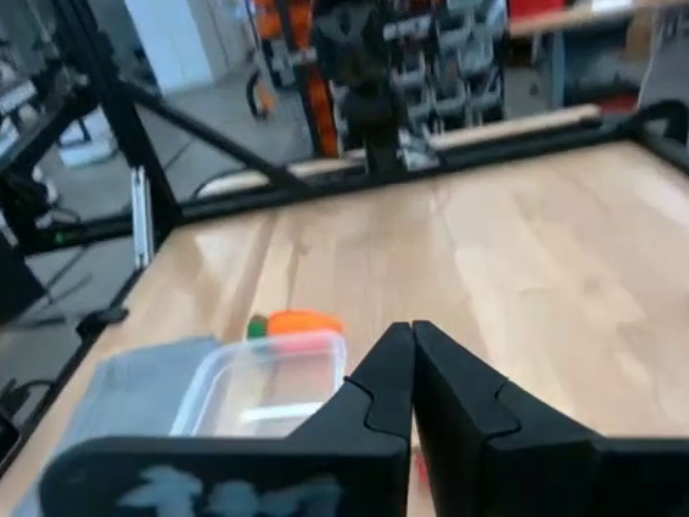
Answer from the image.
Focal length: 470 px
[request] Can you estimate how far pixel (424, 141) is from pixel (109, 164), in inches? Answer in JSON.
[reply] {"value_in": 142.9}
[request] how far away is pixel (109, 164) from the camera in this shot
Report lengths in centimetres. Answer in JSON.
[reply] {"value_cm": 372.6}
